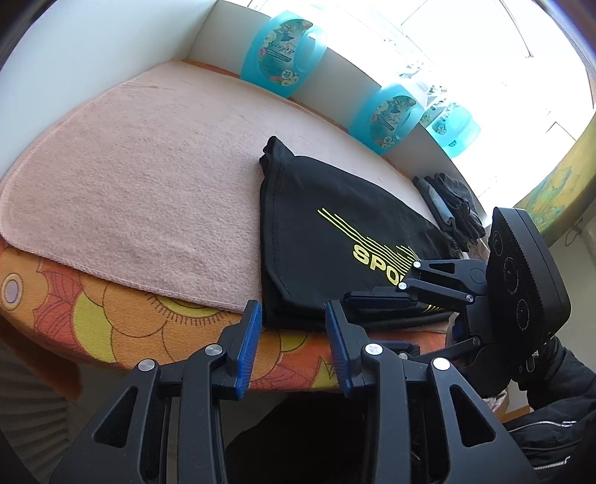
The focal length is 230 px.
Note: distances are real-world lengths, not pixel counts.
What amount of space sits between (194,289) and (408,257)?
11.18 inches

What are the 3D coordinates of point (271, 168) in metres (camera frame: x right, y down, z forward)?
(-0.022, -0.076, 0.212)

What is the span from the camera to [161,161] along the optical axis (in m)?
0.17

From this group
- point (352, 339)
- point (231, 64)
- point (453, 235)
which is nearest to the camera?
point (352, 339)

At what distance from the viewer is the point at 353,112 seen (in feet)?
1.90

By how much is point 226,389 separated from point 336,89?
68.7 centimetres

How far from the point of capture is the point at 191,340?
0.11m

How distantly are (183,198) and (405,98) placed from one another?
61.5 centimetres

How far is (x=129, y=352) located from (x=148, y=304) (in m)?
0.03

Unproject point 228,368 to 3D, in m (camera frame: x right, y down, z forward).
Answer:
(-0.025, 0.046, 0.076)

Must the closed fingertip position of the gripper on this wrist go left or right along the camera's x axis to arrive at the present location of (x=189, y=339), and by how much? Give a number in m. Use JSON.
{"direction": "left", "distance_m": 0.059}

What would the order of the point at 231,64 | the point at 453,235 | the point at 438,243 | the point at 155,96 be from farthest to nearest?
the point at 453,235 → the point at 231,64 → the point at 438,243 → the point at 155,96

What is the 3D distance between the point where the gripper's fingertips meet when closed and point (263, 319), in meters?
0.03

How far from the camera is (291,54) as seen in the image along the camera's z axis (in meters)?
0.39

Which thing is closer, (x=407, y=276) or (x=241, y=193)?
(x=407, y=276)

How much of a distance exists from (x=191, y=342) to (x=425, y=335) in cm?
26.5

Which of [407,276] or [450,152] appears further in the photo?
[450,152]

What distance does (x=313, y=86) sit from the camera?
0.52 metres

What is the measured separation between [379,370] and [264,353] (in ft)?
0.28

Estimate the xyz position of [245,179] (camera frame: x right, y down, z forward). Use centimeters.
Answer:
(-4.8, -6.8, 21.8)

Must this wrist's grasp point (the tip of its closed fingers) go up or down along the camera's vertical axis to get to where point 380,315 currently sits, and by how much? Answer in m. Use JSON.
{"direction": "down", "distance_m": 0.026}

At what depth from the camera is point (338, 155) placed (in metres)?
0.41

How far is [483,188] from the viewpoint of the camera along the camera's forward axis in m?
1.68

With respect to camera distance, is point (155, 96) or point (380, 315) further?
point (155, 96)

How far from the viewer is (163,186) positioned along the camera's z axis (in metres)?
0.16

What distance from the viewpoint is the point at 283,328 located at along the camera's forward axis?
149 mm

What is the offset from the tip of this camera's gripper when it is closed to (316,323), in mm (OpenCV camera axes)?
(16, 19, 26)
